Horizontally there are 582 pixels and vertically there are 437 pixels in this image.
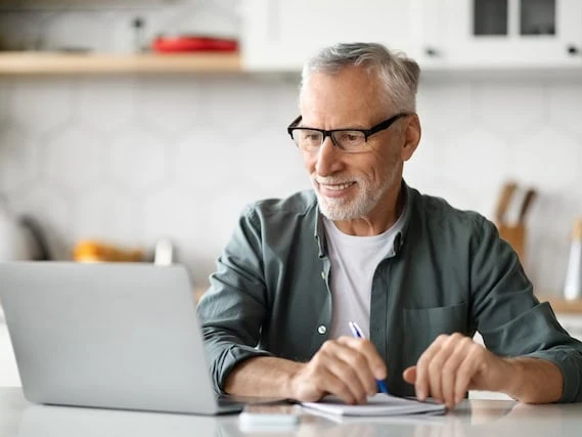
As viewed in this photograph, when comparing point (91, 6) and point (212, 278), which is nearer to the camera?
point (212, 278)

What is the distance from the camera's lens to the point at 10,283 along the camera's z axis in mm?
1674

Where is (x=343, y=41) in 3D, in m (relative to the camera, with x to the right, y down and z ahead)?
(0.16, -0.55, 3.56)

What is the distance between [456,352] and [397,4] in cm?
198

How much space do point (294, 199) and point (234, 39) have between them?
1606mm

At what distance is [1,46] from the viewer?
4.06 m

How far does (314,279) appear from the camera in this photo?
2.29 meters

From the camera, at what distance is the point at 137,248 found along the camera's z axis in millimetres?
4037

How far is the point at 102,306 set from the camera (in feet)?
5.27

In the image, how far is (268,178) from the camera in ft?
13.1

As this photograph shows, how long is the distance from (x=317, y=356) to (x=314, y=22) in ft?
6.65

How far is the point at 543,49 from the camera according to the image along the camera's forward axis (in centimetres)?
346

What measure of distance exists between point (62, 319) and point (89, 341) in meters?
0.05

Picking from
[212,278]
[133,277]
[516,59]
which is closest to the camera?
[133,277]

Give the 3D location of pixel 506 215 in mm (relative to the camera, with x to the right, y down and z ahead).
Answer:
(714, -10, 3821)

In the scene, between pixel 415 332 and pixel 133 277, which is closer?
pixel 133 277

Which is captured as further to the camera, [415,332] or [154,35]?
[154,35]

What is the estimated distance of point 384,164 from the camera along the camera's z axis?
7.49ft

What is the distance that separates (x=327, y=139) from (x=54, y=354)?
0.74 m

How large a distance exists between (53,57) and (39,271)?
2.26 m

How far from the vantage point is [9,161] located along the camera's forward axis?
162 inches

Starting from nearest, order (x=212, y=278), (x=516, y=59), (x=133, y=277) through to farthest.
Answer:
(x=133, y=277) → (x=212, y=278) → (x=516, y=59)

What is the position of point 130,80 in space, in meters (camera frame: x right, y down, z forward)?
(-0.57, -0.49, 4.06)
